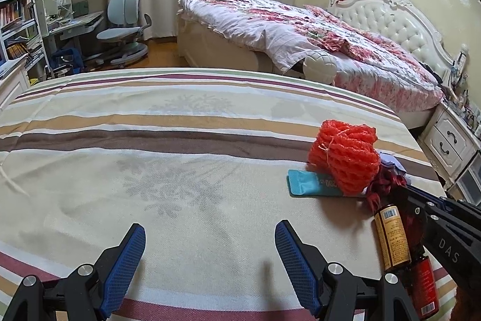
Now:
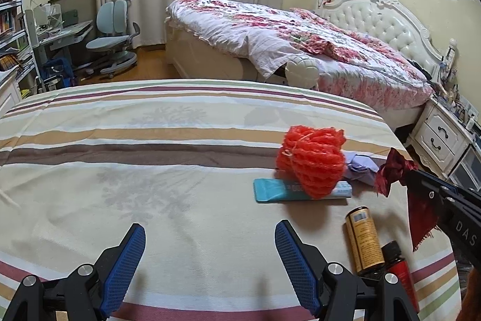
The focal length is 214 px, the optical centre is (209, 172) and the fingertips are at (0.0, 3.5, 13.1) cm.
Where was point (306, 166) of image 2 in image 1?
[344, 163]
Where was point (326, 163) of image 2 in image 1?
[364, 161]
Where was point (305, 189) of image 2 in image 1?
[339, 185]
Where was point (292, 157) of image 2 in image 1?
[329, 151]
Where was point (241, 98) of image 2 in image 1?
[266, 90]
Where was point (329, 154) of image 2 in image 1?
[367, 152]
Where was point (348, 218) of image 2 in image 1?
[378, 215]
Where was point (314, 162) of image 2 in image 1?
[353, 159]
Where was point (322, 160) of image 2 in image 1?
[361, 158]
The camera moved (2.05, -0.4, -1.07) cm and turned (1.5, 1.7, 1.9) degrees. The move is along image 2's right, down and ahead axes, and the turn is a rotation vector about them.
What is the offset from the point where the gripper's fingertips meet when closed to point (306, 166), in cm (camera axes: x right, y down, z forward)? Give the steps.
Match in image 1: (344, 163)
Lens distortion: too large to triangulate
Estimated depth ≈ 14.9 cm
Right of the camera ≈ 7.3 cm
Down from the camera ≈ -0.4 cm
From the fingertips = (right, down, depth) − fingertips = (7.3, -0.4, 14.9) − (0.0, 3.5, 13.1) = (7.3, -3.9, 1.8) cm
Between the fingers? no
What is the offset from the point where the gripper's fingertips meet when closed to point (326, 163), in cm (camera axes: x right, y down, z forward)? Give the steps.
Match in image 1: (364, 161)
Lens distortion: too large to triangulate
Estimated depth ≈ 13.9 cm
Right of the camera ≈ 8.5 cm
Down from the camera ≈ -0.6 cm
From the fingertips = (right, down, depth) − fingertips = (8.5, -0.6, 13.9) − (0.0, 3.5, 13.1) = (8.5, -4.1, 0.8) cm
Between the fingers? no
